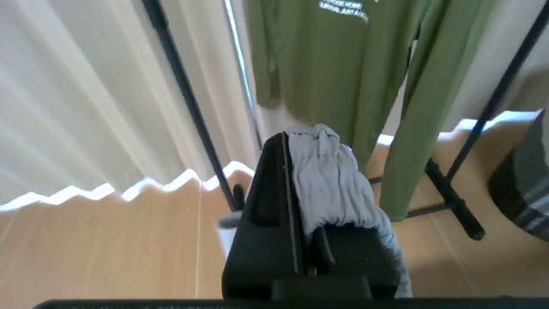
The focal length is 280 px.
Query: Report the depth value at point [273, 86]. Tell me briefly.
Result: The camera is 30.4 inches from point [273, 86].
Query: Depth reading at point [214, 49]? Tell me briefly.
Result: 31.2 inches or so.
Query: Estimate, in the real 3D scene, the distance from point [292, 34] to point [17, 251]. Tell me briefly.
Result: 52.1 inches
